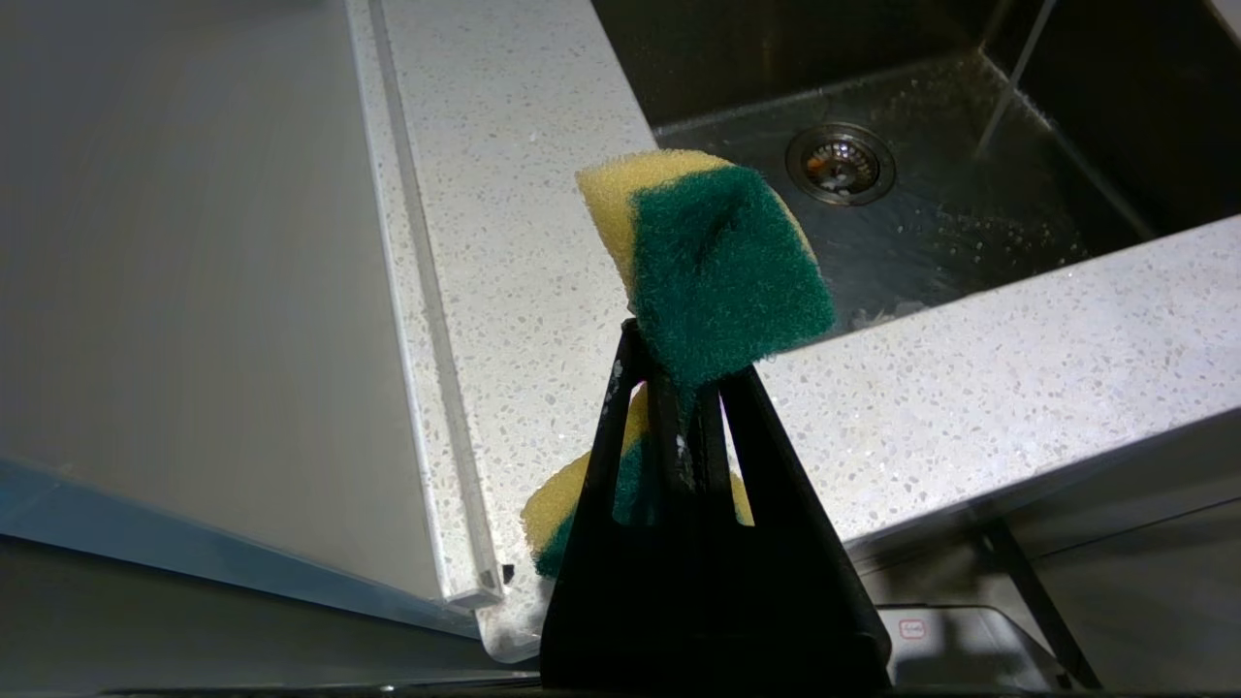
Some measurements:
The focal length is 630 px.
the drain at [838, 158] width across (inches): 4.5
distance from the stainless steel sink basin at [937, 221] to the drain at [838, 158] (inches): 4.9
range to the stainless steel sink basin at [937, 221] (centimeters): 64.0
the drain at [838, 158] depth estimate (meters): 0.683
